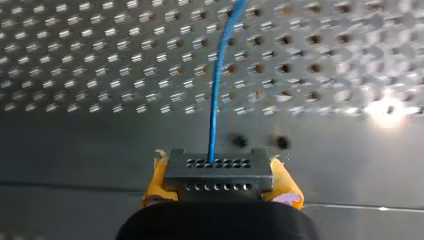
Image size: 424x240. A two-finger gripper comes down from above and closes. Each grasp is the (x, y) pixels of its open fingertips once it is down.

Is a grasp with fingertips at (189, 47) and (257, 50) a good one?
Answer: Yes

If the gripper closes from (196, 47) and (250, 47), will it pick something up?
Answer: Yes

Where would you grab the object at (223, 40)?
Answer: [[204, 47], [241, 47]]

